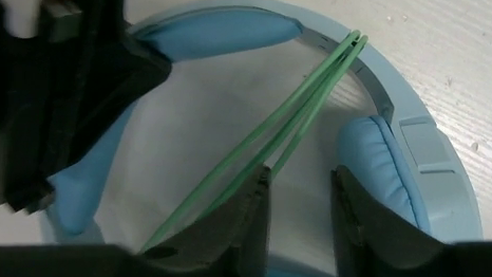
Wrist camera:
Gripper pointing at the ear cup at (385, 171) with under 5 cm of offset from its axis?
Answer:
yes
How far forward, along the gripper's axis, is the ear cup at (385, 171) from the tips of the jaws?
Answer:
0.5 in
